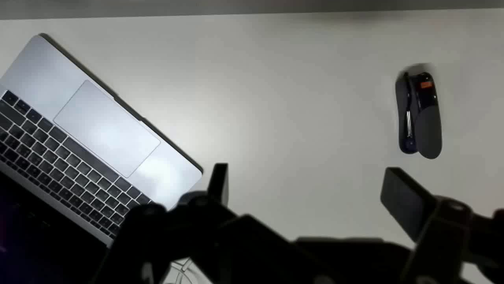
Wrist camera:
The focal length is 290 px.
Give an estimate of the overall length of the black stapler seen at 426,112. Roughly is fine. 5 inches
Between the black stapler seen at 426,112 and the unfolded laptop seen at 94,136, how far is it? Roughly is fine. 19 inches
